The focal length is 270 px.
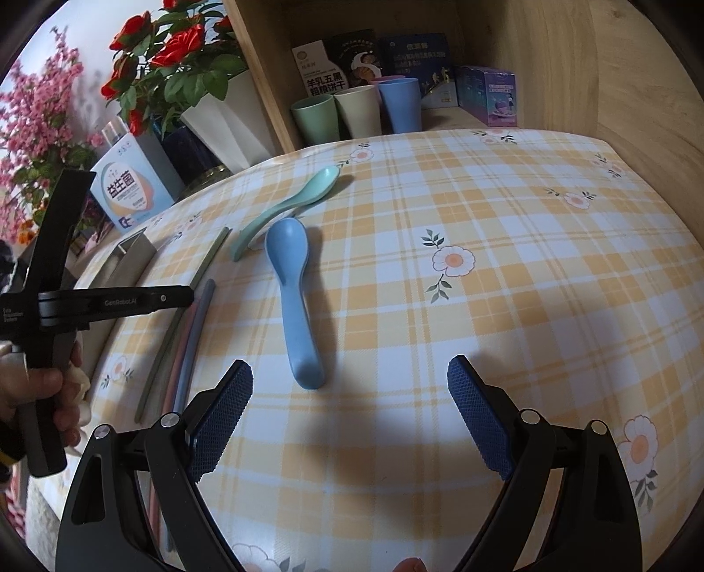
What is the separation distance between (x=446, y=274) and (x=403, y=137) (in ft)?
0.892

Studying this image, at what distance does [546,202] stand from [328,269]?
0.690ft

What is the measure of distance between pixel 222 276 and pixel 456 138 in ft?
1.144

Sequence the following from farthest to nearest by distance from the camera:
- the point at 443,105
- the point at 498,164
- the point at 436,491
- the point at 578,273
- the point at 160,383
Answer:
the point at 443,105 > the point at 498,164 > the point at 160,383 > the point at 578,273 > the point at 436,491

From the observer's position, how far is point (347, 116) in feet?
1.236

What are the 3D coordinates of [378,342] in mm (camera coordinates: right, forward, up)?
(18, 153, -29)

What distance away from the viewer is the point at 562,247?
0.517 ft

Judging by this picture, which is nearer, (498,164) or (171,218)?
(498,164)

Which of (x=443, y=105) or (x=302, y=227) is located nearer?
(x=302, y=227)

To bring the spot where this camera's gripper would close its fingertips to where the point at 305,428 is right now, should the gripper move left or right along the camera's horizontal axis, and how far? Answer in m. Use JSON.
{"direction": "left", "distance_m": 0.023}

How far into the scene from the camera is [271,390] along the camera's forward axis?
149mm

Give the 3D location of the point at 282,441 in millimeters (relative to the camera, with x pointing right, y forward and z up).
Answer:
(-34, 126, -80)

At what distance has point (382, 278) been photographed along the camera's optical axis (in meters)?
0.184

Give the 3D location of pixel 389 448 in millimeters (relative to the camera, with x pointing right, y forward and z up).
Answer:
(20, 113, -74)

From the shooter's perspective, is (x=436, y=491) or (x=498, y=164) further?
(x=498, y=164)

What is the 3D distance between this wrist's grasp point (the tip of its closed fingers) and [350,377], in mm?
17

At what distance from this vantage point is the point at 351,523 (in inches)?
3.60

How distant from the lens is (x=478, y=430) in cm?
7.7

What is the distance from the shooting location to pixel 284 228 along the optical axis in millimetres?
222

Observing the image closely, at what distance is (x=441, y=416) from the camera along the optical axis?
11.6cm

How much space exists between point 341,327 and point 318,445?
7.3 centimetres

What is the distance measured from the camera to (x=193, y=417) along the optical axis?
0.071m

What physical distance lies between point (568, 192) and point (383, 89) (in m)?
0.323

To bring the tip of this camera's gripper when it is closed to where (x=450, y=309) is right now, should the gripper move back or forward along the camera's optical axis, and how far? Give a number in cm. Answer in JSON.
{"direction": "forward", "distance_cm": 2.5}

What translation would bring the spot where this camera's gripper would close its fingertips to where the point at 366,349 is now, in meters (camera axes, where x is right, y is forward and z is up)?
(0.010, 0.023, 0.004)

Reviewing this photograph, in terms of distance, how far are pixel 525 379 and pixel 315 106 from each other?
0.420 metres

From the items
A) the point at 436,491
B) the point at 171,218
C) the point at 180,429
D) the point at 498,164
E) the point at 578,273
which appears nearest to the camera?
the point at 180,429
